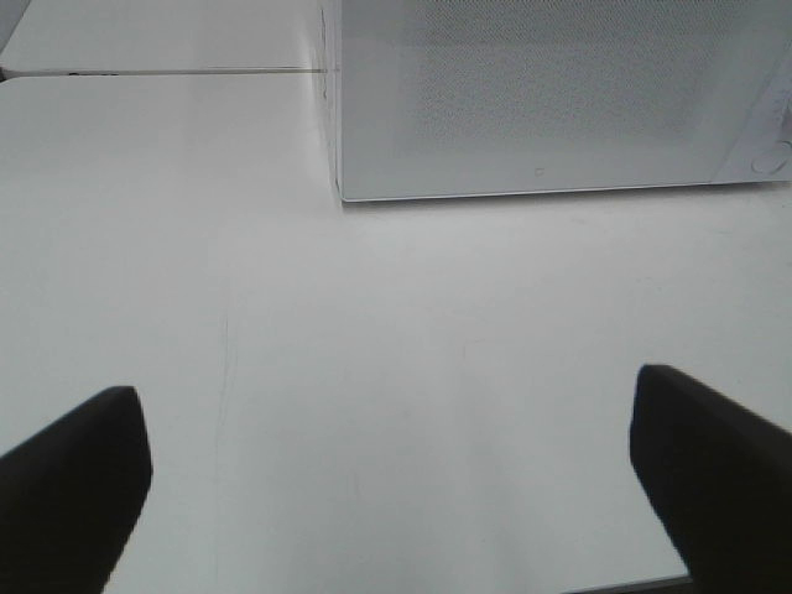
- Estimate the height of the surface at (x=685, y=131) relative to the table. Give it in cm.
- 7.6 cm
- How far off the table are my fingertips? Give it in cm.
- 25.8 cm
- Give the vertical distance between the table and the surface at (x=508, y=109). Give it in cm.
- 10.4 cm
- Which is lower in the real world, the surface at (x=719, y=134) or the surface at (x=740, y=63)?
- the surface at (x=719, y=134)
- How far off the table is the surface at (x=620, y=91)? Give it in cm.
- 11.7 cm
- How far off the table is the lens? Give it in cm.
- 36.9 cm
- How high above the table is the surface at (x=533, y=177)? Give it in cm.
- 3.4 cm
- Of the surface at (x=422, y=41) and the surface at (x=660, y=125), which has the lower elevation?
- the surface at (x=660, y=125)
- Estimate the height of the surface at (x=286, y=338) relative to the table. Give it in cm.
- 0.0 cm
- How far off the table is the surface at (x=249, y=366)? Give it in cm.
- 0.0 cm
